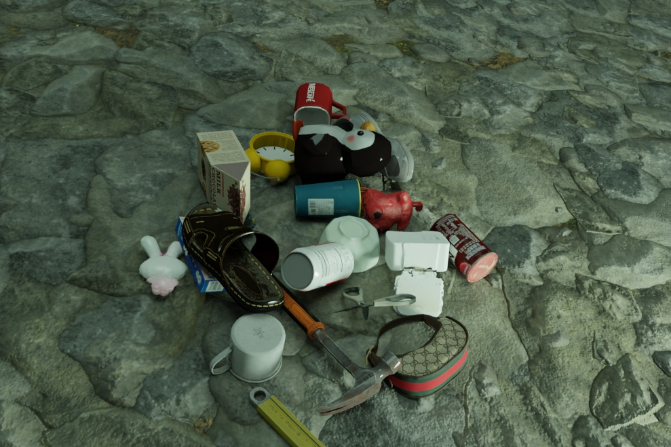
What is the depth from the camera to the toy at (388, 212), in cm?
121.4
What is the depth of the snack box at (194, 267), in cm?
105.7
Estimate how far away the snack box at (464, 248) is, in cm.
116.1
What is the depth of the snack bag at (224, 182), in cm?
113.7
